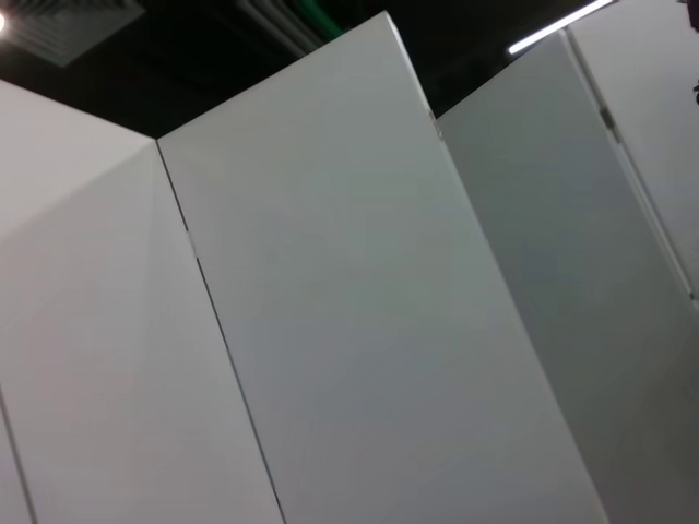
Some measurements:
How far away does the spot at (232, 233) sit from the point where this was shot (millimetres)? It's 907mm away.
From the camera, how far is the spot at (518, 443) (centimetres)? About 80.2cm from the camera.
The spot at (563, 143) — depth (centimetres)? Close to 128.5cm.
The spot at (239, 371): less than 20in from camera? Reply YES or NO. NO
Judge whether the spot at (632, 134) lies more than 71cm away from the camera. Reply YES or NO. YES
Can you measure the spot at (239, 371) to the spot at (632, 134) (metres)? ~0.838m
